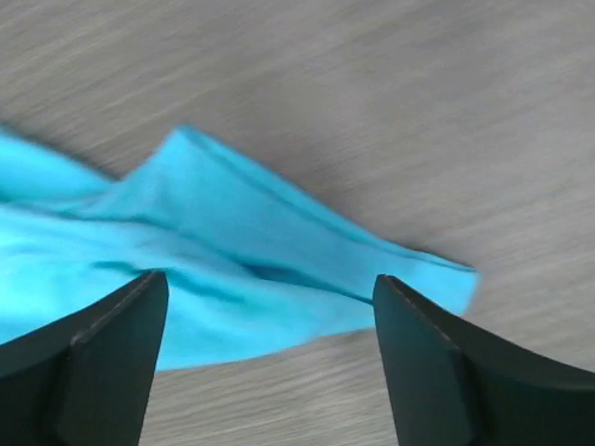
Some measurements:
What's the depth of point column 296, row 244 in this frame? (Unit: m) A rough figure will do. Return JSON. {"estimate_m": 0.23}
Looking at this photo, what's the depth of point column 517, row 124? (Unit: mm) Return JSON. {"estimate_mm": 213}
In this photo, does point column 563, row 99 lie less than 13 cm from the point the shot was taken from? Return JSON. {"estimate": false}
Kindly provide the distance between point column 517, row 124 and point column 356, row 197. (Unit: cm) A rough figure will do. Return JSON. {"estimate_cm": 8}
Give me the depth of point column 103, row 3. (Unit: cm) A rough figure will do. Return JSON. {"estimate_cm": 23}
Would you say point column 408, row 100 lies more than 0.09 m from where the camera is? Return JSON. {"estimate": true}
